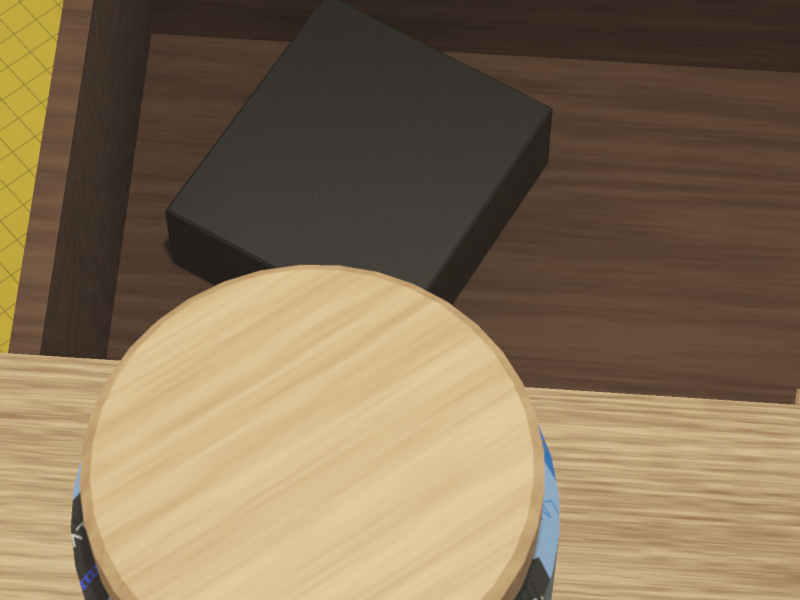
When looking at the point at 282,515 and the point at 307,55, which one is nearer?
the point at 282,515

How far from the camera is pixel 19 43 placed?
3.416 feet

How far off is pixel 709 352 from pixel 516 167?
7.9 cm

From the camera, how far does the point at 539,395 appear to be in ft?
2.12

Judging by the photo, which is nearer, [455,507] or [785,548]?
[455,507]

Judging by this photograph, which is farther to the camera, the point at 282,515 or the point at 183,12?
the point at 183,12

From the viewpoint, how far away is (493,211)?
2.638ft

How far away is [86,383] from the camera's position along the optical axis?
64.7cm

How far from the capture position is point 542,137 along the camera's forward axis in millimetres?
814

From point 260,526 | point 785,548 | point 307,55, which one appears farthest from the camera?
point 307,55

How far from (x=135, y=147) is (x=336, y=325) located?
366mm

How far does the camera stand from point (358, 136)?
2.636 ft

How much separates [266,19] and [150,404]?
1.263 ft

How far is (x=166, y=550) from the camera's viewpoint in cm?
46.5

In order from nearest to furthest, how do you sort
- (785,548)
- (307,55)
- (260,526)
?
1. (260,526)
2. (785,548)
3. (307,55)

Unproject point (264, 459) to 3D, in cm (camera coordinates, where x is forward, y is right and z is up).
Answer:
(47.3, -2.3, -2.7)

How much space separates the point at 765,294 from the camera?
816mm

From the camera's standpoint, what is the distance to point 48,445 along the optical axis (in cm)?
63.9

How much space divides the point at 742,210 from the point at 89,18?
0.21m

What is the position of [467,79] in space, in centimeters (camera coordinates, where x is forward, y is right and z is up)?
(81.3, 2.0, 6.5)

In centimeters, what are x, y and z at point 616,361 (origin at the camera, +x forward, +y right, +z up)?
(80.6, 6.3, -1.8)

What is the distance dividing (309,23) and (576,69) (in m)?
0.09

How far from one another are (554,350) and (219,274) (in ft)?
0.33
